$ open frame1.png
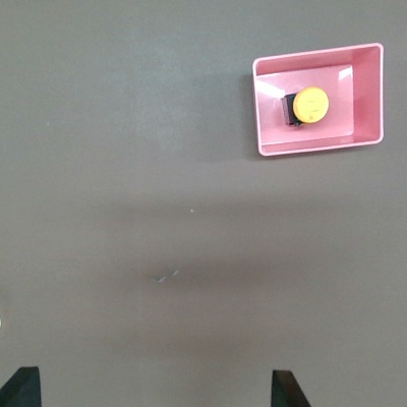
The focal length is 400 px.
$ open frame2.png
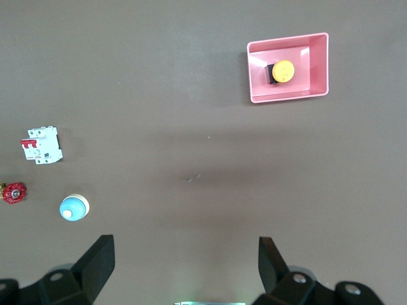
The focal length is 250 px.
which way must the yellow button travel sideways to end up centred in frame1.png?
Left.
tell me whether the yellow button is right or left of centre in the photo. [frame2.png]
Right.
